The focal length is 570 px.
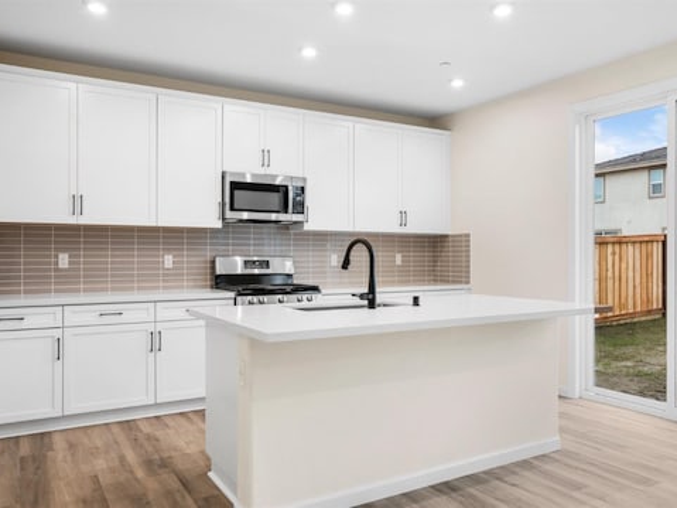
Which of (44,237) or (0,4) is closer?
(0,4)

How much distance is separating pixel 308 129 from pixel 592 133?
2.35 metres

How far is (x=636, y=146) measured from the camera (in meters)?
4.27

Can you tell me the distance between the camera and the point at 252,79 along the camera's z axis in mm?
4734

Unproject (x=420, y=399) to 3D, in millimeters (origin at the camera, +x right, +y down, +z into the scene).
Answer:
(410, 727, 2853)

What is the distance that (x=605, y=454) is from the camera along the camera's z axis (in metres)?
3.23

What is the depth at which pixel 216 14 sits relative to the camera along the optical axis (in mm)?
3490

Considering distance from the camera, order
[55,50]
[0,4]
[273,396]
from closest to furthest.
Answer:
[273,396] → [0,4] → [55,50]

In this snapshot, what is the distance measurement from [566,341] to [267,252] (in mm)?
2645

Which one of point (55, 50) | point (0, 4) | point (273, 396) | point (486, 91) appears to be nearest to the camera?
point (273, 396)

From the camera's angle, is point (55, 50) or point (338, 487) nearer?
point (338, 487)

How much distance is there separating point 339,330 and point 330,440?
2.14 ft

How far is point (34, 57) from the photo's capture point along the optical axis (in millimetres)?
4248

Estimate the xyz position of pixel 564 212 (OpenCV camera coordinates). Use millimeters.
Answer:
(1827, -331, 4574)

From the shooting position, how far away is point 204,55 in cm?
418

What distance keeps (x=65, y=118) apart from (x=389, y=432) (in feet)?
10.1

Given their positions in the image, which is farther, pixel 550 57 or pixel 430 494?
pixel 550 57

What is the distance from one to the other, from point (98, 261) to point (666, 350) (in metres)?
4.26

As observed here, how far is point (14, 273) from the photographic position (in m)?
4.22

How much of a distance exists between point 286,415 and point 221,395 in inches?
18.3

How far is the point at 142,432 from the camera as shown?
12.5ft

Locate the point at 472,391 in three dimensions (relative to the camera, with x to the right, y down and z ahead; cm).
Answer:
(71, 73, 302)

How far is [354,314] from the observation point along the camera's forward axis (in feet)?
8.88
